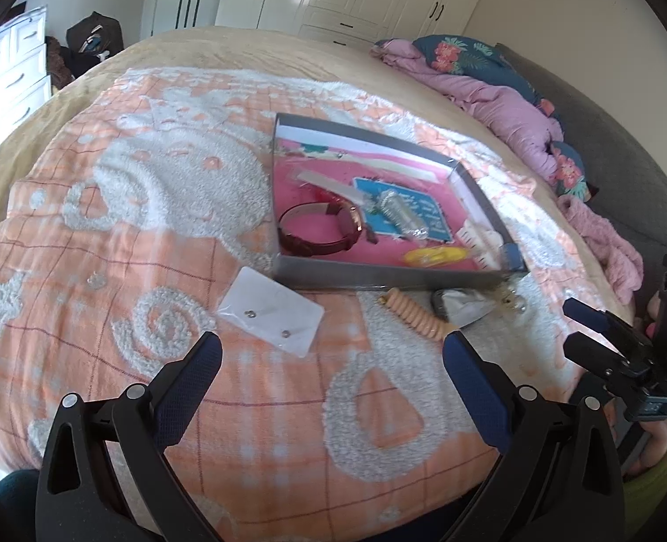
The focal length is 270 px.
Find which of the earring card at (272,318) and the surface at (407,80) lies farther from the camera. The surface at (407,80).
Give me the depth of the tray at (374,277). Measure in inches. 8.1in.
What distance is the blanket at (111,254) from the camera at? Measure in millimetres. 164mm.
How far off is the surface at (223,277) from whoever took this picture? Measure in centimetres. 18.4cm.
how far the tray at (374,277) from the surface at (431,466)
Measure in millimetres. 157mm.
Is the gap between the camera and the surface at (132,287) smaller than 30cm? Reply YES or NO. YES.
